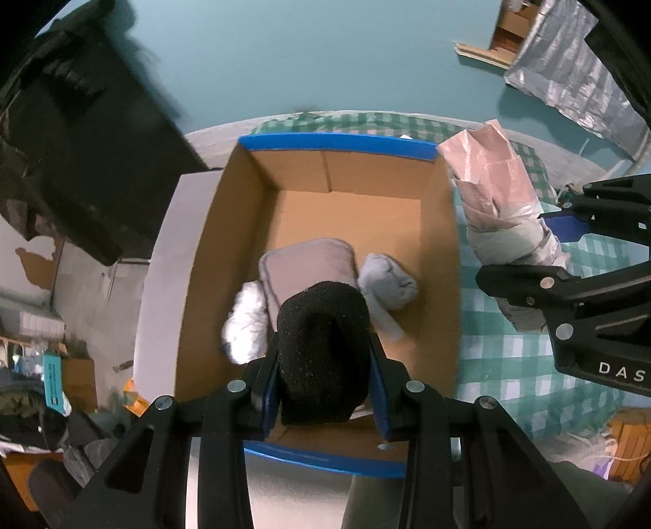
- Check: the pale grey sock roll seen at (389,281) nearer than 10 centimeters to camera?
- No.
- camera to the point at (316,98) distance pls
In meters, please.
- 0.675 meters.
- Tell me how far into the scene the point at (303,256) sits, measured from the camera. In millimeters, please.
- 278 millimeters.
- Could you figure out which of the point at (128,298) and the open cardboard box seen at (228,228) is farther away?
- The point at (128,298).
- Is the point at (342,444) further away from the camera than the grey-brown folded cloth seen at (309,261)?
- No.
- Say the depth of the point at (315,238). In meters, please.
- 0.308 meters.
